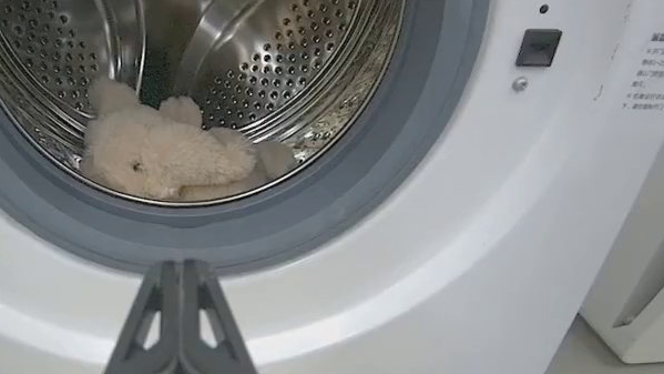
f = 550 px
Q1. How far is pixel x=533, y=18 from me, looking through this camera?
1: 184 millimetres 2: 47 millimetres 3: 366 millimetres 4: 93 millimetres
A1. 3

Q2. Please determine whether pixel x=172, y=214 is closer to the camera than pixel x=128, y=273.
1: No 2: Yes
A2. 1

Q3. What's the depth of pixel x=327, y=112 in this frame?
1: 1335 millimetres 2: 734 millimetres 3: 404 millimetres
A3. 2

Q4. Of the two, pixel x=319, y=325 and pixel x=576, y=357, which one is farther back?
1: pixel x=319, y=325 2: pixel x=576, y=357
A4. 2

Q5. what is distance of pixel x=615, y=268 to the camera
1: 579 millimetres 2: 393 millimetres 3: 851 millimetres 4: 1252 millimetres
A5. 3

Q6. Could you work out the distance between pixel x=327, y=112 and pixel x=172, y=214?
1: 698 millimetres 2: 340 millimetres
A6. 2

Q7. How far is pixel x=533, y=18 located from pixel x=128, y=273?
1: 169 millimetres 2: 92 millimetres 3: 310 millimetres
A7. 3

